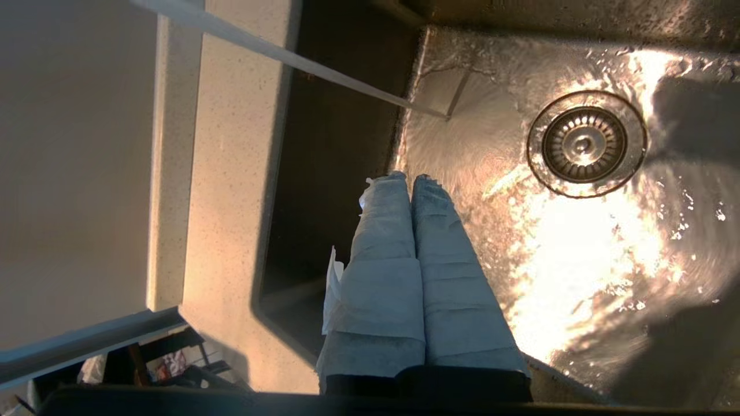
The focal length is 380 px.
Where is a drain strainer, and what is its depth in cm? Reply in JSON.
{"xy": [587, 134], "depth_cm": 41.6}
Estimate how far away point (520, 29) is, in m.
0.438
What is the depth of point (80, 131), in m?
0.416
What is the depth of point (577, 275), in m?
0.435
